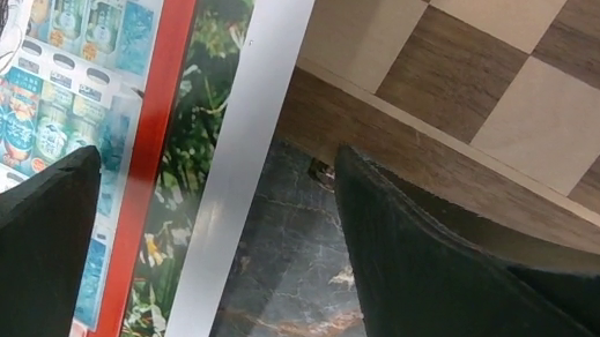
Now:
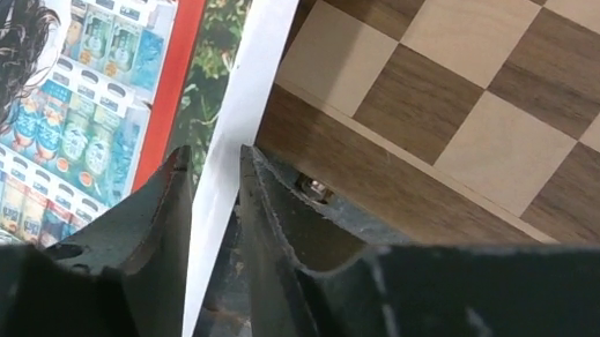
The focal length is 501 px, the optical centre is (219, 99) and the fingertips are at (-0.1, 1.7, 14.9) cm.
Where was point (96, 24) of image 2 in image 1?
out of view
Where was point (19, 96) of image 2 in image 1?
out of view
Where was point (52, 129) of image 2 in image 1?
[23, 126]
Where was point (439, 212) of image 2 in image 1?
[475, 195]
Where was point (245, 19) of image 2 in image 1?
out of view
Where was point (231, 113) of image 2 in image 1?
[245, 99]
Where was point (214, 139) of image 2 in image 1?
[223, 130]
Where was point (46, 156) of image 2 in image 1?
[18, 156]
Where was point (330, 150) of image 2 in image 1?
[350, 133]
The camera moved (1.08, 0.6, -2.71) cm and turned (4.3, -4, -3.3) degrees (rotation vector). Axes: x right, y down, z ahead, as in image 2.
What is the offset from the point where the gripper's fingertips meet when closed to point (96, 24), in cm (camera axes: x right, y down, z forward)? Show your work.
Match in image 1: out of view, so can't triangulate
Depth by eye ≈ 17.5 cm
Right of the camera = (x − centre x) × depth / focal length = (96 − 219) × 17.5 / 501 = -4.3 cm
Down from the camera = (y − centre y) × depth / focal length = (24 − 99) × 17.5 / 501 = -2.6 cm
Offset = (right, down, depth) − fingertips = (-4.3, -2.6, 17.5) − (-0.1, 1.7, 14.9) = (-4.2, -4.3, 2.6) cm
Between the fingers? no
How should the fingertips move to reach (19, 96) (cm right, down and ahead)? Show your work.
Match in image 1: out of view, so can't triangulate
Depth by eye ≈ 19.8 cm
Right of the camera = (x − centre x) × depth / focal length = (19 − 219) × 19.8 / 501 = -7.9 cm
Down from the camera = (y − centre y) × depth / focal length = (96 − 99) × 19.8 / 501 = -0.1 cm
Offset = (right, down, depth) − fingertips = (-7.9, -0.1, 19.8) − (-0.1, 1.7, 14.9) = (-7.8, -1.8, 4.9) cm
Between the fingers? no
